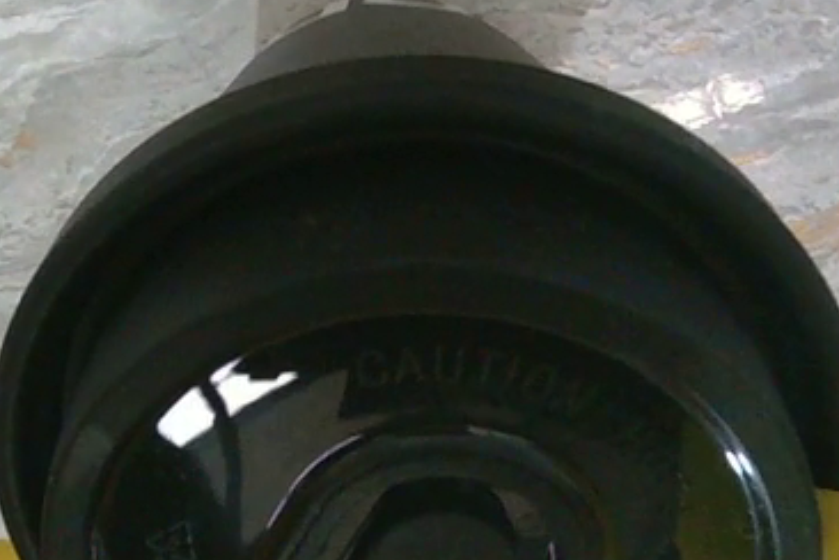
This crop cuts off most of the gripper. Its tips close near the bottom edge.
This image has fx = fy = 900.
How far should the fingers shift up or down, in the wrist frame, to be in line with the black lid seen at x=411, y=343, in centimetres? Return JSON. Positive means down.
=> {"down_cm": -2.7}
